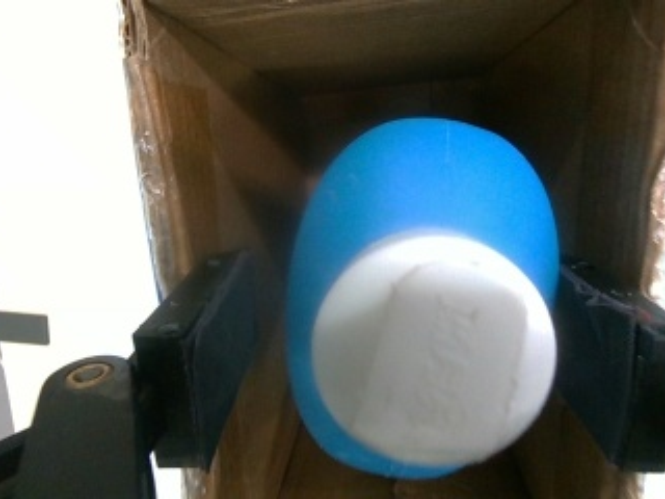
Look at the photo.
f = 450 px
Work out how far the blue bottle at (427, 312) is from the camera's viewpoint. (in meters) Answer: 0.061 meters
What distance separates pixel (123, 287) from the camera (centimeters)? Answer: 29.1 centimeters
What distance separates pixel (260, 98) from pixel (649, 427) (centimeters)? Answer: 14.1 centimeters
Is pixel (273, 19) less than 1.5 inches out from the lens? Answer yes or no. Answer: No
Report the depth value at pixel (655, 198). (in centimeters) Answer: 8.2 centimeters
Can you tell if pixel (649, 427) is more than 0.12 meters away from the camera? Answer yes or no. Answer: No
